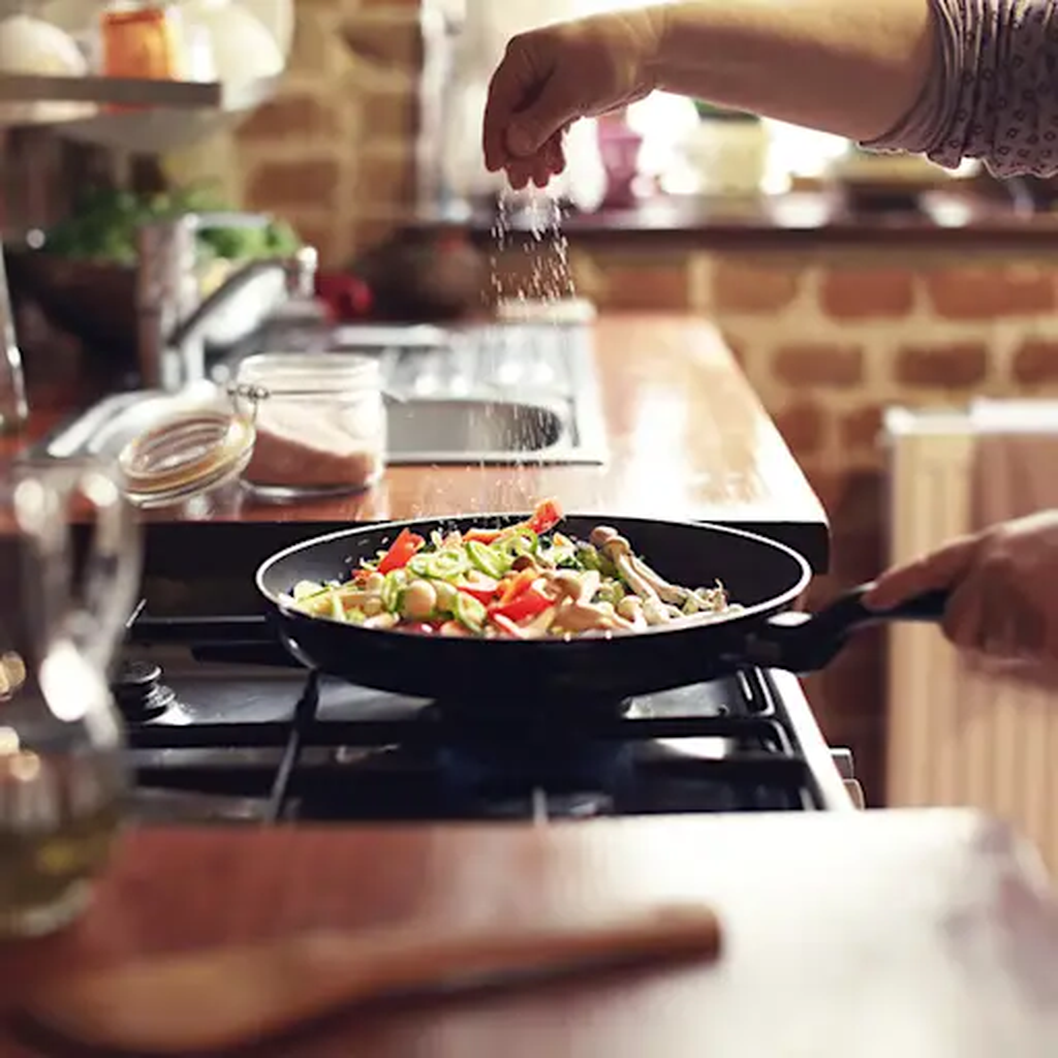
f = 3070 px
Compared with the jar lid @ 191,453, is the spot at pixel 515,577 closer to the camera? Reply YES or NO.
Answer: YES
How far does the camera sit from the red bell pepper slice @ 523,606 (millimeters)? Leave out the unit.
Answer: 1660
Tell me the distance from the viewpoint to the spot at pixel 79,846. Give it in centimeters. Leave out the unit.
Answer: 129
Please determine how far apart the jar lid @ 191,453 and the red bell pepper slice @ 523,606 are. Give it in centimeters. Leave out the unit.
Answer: 44
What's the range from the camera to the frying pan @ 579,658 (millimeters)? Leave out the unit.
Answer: 1565
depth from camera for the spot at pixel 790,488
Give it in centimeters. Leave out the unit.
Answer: 206
